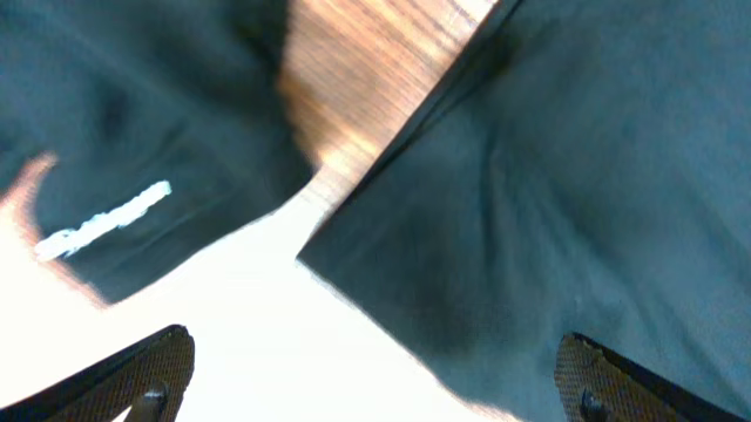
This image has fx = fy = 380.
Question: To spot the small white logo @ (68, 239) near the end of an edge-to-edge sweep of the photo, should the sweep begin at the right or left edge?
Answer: right

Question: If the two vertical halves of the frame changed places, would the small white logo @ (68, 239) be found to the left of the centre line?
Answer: no

